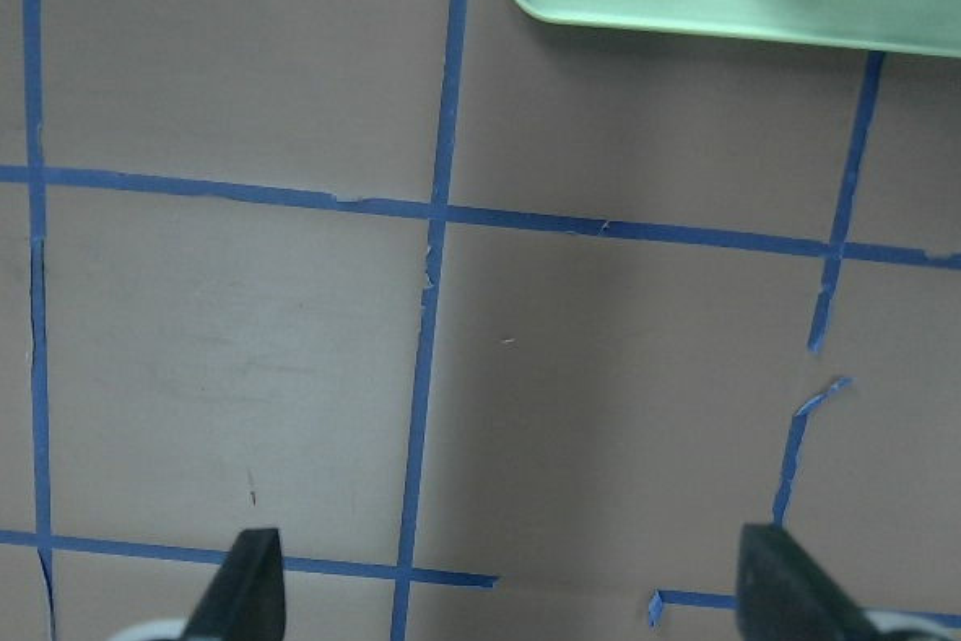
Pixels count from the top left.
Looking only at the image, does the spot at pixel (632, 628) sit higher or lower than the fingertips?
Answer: Lower
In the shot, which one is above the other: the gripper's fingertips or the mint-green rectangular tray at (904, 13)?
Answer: The mint-green rectangular tray at (904, 13)
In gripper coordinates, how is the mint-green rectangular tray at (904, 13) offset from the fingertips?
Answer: Right: 0.234 m, then up: 0.174 m, then forward: 0.311 m
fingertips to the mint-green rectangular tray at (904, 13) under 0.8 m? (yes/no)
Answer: Yes
